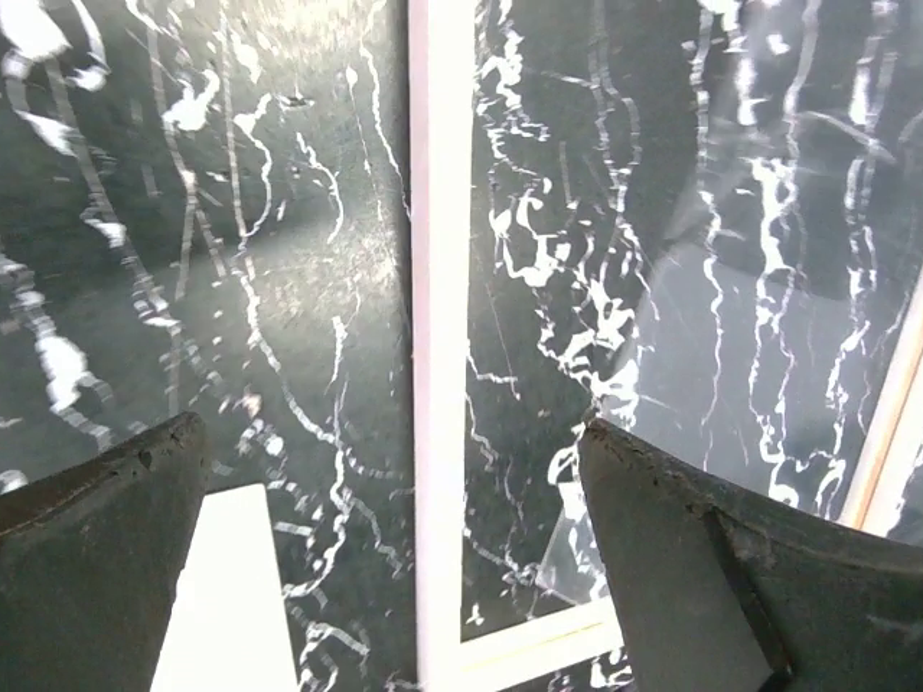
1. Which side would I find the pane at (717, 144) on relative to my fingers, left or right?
Right.
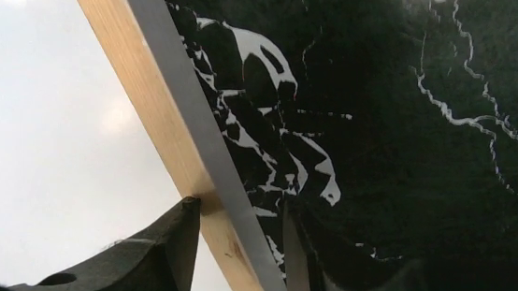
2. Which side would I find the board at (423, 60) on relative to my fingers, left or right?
Right.
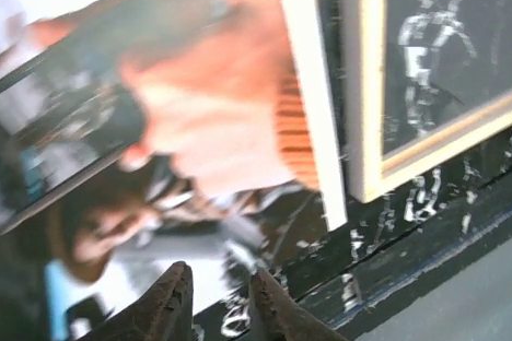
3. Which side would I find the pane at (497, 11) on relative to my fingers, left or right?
Right.
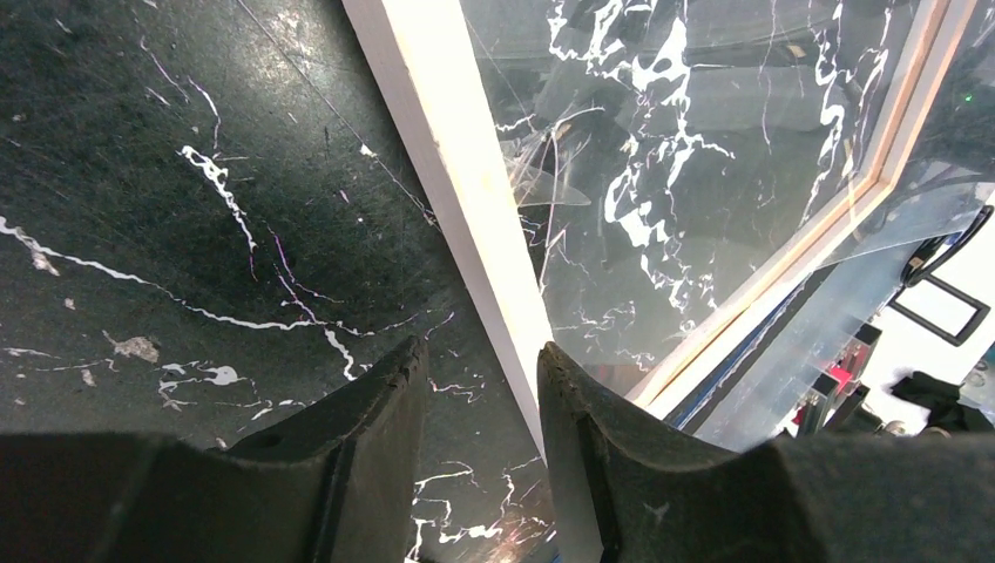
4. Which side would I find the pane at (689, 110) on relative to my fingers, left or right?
Right.
